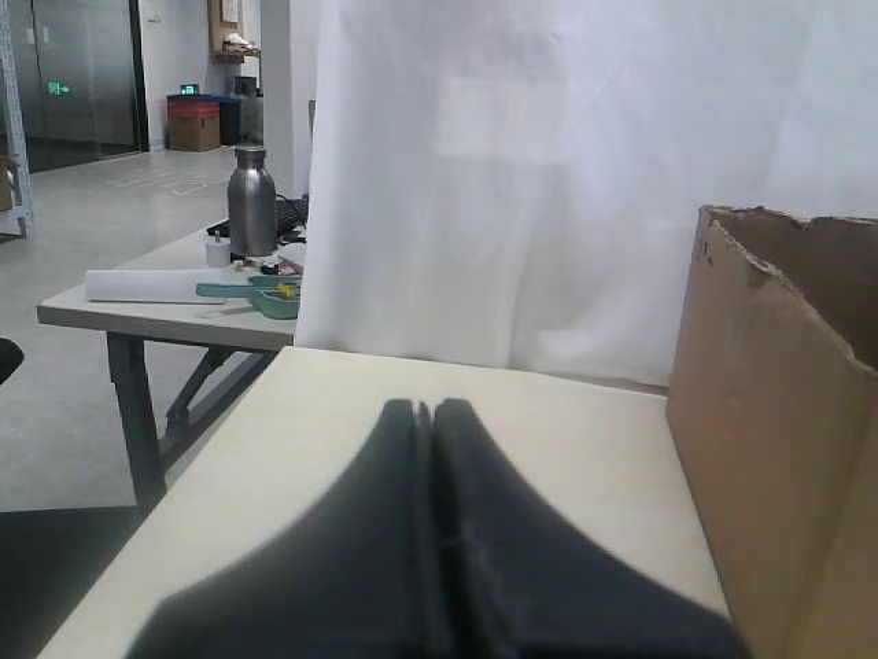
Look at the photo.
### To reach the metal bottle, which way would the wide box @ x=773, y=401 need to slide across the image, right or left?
Left.

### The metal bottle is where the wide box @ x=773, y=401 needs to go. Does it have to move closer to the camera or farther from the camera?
Farther.

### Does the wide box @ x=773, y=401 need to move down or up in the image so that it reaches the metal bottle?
Up.

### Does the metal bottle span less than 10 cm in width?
Yes.

